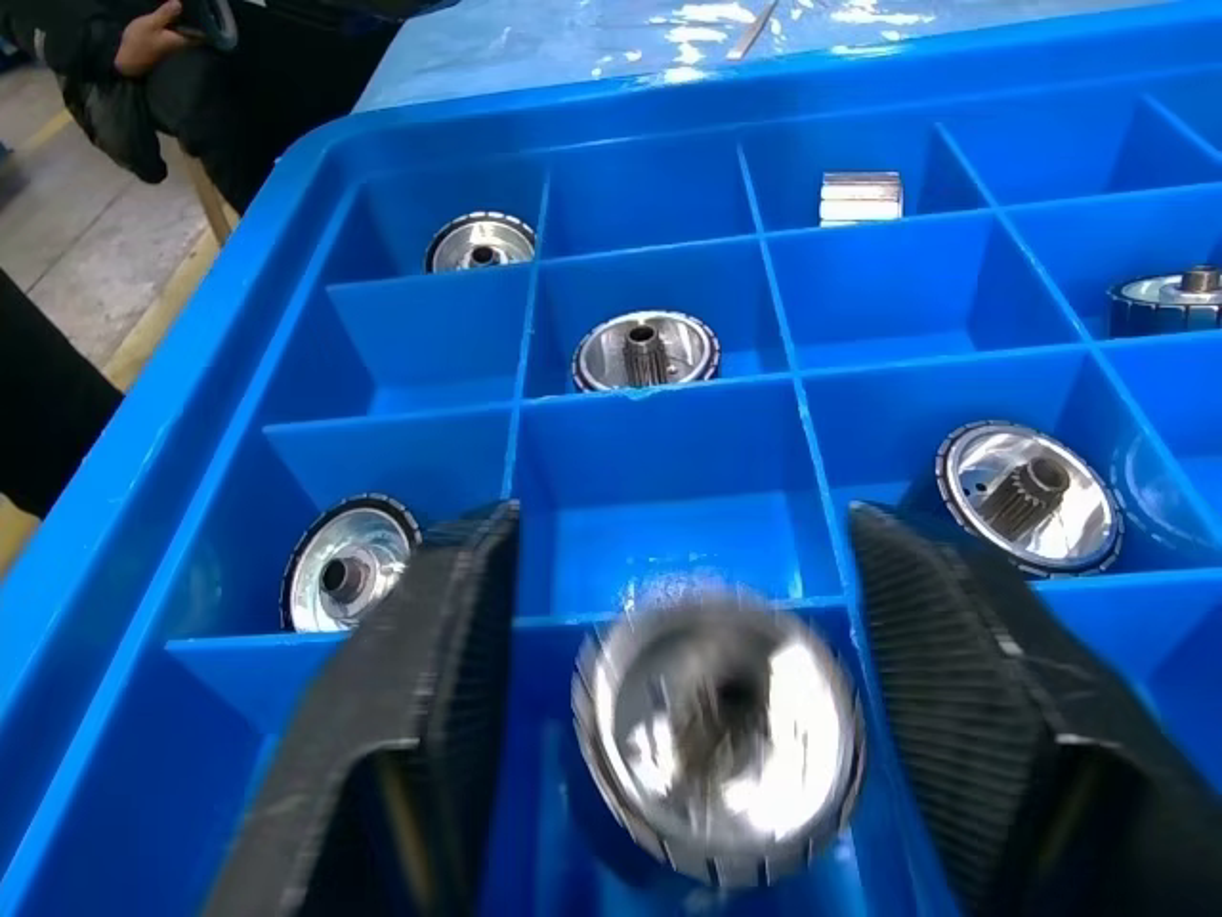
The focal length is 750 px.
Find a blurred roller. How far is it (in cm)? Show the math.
Location: (715, 736)
Edge pixels: (639, 608), (806, 859)
Apparent size = sqrt((806 - 639)**2 + (859 - 608)**2) = 301 px
Physical size ~ 3.4 cm
Depth = focal length * physical size / apparent size = 750 * 3.4 / 301 = 8.5 cm
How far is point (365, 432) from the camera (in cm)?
14.6
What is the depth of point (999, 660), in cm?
6.6
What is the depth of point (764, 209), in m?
0.203
